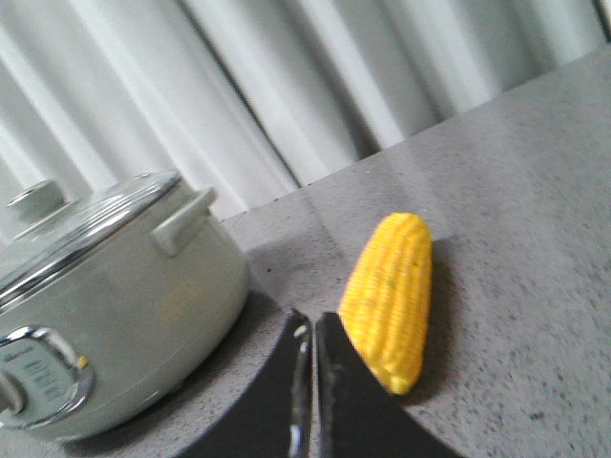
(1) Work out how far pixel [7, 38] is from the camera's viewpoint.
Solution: The range from the camera to pixel [7, 38] is 26.8 in.
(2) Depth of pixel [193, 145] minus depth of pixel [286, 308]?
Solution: Taking pixel [286, 308] as the reference, pixel [193, 145] is farther away by 13.1 in.
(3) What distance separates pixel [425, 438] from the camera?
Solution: The range from the camera to pixel [425, 438] is 2.6 in.
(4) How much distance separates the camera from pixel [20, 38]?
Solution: The distance from the camera to pixel [20, 38] is 27.1 in.
